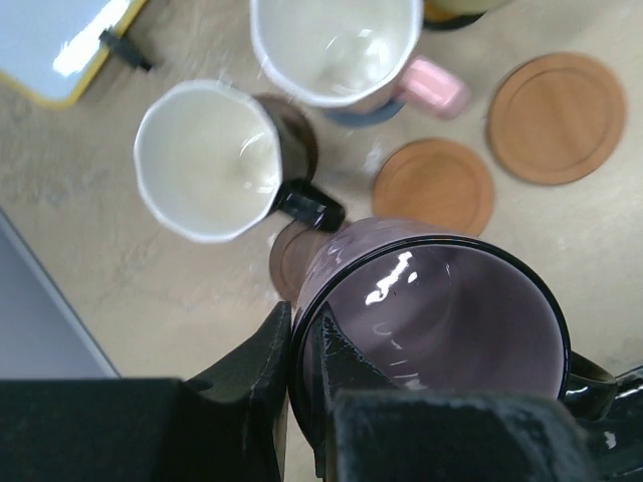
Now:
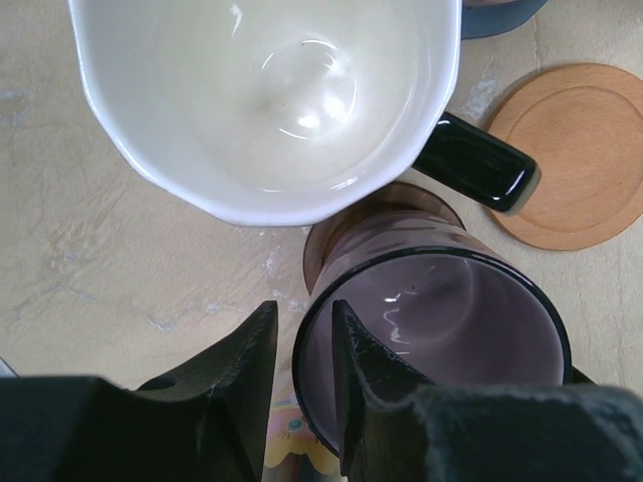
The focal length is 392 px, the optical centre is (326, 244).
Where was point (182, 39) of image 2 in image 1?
[184, 155]
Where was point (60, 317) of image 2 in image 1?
[125, 304]
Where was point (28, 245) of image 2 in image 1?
[107, 258]
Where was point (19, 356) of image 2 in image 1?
[100, 331]
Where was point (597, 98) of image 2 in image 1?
[442, 159]
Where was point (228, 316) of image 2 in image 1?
[227, 303]
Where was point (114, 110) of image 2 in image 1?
[152, 197]
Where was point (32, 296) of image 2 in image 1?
[109, 291]
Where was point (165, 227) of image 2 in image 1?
[188, 245]
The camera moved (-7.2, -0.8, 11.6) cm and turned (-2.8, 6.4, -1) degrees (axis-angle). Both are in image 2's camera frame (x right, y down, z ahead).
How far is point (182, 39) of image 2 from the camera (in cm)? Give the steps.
Match in image 1: (184, 155)
Lens distortion: small
Corrected for the turn = (184, 155) rotated by (2.8, -6.4, 1) degrees = (132, 127)
Parallax in y = 127 - 39 = 88 px
Pixels from centre = 127 - 244 = -117 px
Depth = (focal length * move down - pixels from centre * move ahead) / parallax = (392 * (-0.8) - (-117) * 11.6) / 88 = (-313.6 - (-1357.2)) / 88 = 1043.6 / 88 = 11.9 cm
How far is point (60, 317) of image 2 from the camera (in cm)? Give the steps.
Match in image 1: (125, 304)
Lens distortion: small
Corrected for the turn = (125, 304) rotated by (2.8, -6.4, 1) degrees = (67, 284)
Parallax in y = 284 - 317 = -33 px
Pixels from centre = 284 - 244 = 40 px
Depth = (focal length * move down - pixels from centre * move ahead) / parallax = (392 * (-0.8) - 40 * 11.6) / (-33) = (-313.6 - 464) / (-33) = -777.6 / (-33) = 23.6 cm
